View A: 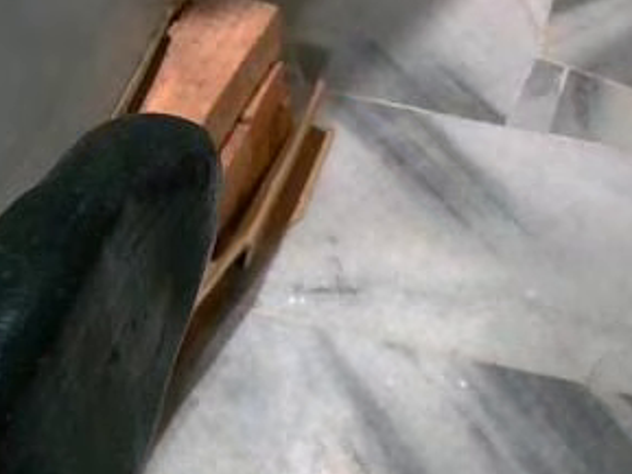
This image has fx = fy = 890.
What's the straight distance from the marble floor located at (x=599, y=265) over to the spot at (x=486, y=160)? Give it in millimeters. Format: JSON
{"result_mm": 183}
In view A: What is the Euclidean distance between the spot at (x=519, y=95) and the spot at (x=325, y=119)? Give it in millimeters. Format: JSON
{"result_mm": 249}
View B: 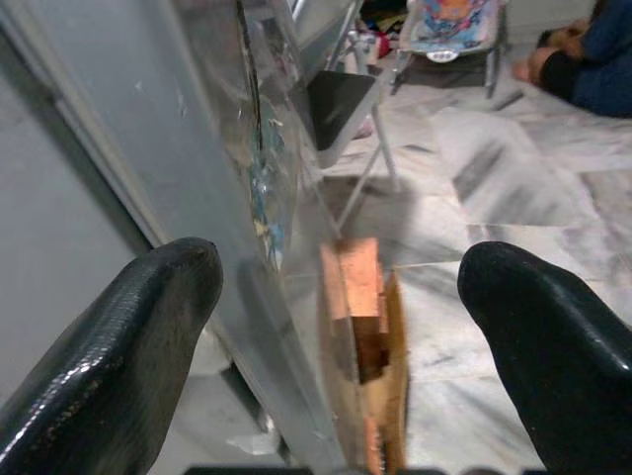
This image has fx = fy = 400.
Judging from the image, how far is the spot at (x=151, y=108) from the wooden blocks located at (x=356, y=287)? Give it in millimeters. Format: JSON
{"result_mm": 714}
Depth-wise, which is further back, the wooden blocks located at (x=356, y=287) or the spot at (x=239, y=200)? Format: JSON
{"result": "wooden blocks located at (x=356, y=287)"}
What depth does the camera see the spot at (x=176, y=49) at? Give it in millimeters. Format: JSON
{"result_mm": 111}
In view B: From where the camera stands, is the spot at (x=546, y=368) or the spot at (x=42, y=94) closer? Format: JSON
{"result": "spot at (x=546, y=368)"}
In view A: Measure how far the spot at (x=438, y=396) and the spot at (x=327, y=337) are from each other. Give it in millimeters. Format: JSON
{"result_mm": 126}
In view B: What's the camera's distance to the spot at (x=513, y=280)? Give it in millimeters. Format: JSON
{"result_mm": 82}
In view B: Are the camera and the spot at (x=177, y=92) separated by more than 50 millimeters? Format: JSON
{"result": true}
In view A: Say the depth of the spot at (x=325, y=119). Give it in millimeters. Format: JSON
{"result_mm": 1066}
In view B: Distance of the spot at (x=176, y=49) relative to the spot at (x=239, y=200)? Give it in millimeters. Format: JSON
{"result_mm": 55}
